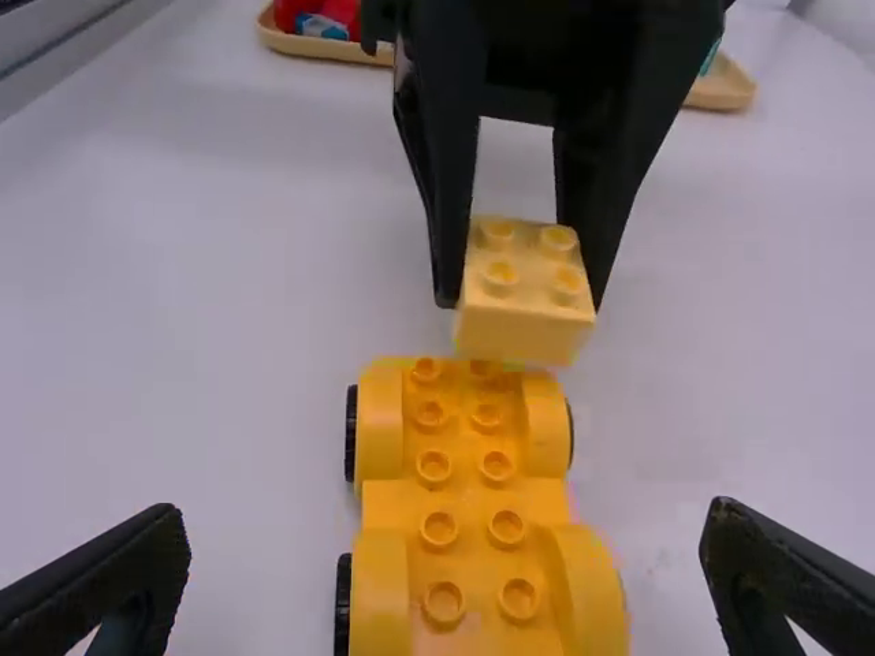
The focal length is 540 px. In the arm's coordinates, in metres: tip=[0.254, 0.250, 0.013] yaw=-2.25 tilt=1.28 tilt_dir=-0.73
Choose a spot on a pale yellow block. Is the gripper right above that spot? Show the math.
Pale yellow block: at (525, 294)
Where the gripper would land: (421, 597)
Error right in the image ≈ 0.019 m
Error up in the image ≈ 0.058 m
Image right, in the arm's axes = (cos(yaw), sin(yaw)) = (cos(-2.25), sin(-2.25)) = (-0.628, -0.778)
Image up, in the arm's axes = (-sin(yaw), cos(yaw)) = (0.778, -0.628)
Move = error right × image right + error up × image up = 0.019 × (-0.628, -0.778) + 0.058 × (0.778, -0.628) = (0.033, -0.051) m
Goal = tip + move = (0.254, 0.250) + (0.033, -0.051) = (0.287, 0.199) m
Distance to move = √(0.033² + (-0.051)²) = 0.061 m
Lined up (within 0.02 m)? 0.061 ≥ 0.02, so no
